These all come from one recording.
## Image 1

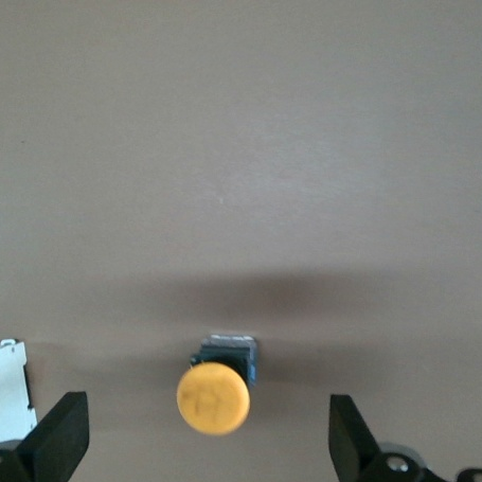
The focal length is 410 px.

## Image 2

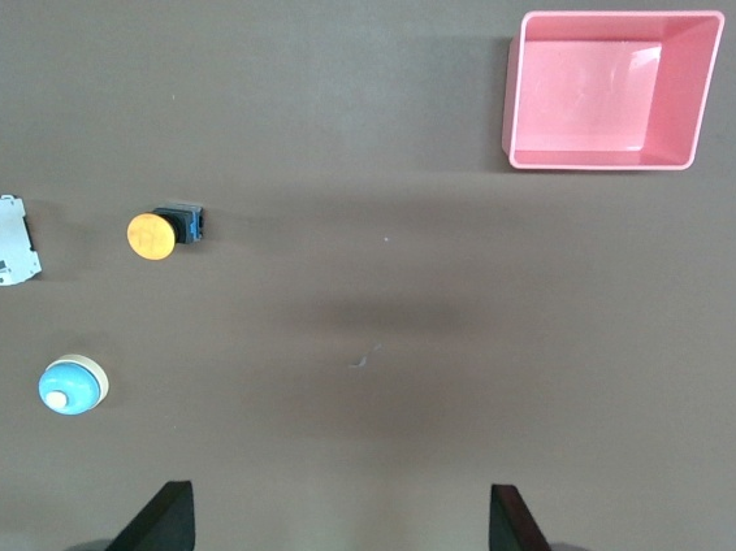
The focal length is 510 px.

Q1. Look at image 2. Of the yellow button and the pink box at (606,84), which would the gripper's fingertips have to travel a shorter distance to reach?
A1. the yellow button

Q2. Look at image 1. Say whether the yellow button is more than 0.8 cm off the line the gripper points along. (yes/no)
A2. yes

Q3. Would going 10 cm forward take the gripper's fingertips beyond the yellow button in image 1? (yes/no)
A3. yes

